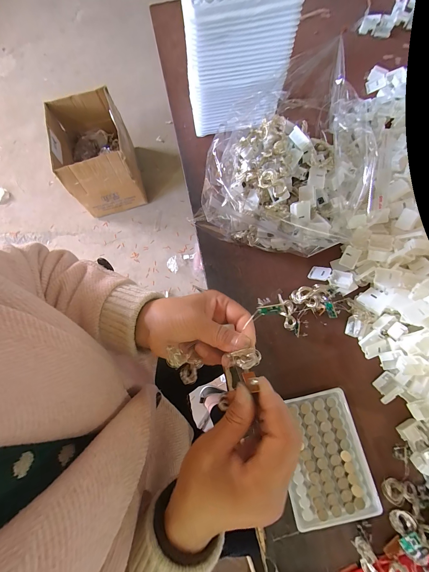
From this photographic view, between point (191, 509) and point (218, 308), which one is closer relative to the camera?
point (191, 509)

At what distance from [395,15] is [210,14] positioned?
17.88 inches

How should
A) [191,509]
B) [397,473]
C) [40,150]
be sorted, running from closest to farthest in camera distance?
1. [191,509]
2. [397,473]
3. [40,150]

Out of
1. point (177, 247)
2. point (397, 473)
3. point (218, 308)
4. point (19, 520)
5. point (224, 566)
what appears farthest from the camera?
point (177, 247)

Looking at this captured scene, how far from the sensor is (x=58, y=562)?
0.14 m

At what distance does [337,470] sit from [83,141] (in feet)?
4.70

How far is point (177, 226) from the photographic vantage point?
3.883ft

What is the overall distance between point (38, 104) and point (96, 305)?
156.4 centimetres

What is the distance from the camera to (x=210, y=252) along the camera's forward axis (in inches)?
14.26

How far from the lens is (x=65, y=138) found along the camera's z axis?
1.14 m

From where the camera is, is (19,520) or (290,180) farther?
(290,180)

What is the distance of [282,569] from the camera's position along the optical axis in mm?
266

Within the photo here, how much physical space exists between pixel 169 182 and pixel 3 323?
4.083ft

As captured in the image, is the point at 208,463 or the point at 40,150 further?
the point at 40,150

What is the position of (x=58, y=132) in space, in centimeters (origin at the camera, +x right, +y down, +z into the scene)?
(-70.8, -69.9, 111.1)

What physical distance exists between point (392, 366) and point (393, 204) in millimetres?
207

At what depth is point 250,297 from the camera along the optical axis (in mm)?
345

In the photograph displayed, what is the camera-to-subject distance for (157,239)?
45.87 inches

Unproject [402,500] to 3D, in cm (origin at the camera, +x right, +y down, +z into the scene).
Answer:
(20.7, 23.6, 27.0)

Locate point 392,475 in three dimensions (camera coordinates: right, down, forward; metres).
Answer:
(0.205, 0.218, 0.282)

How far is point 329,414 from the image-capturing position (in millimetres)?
292

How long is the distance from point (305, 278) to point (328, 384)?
0.14 metres

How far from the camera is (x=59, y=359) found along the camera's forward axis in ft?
0.66
